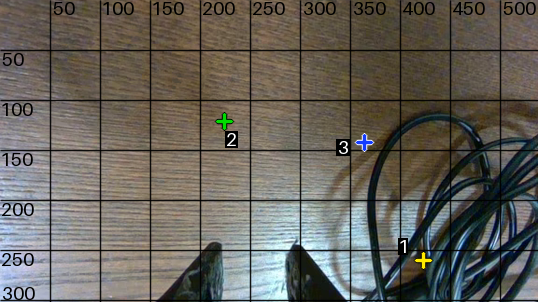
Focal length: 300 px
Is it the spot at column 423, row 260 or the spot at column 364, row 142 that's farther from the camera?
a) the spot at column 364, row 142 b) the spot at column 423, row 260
b
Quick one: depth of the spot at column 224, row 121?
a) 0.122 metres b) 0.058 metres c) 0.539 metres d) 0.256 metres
a
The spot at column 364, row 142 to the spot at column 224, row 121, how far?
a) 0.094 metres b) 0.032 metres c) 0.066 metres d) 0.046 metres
c
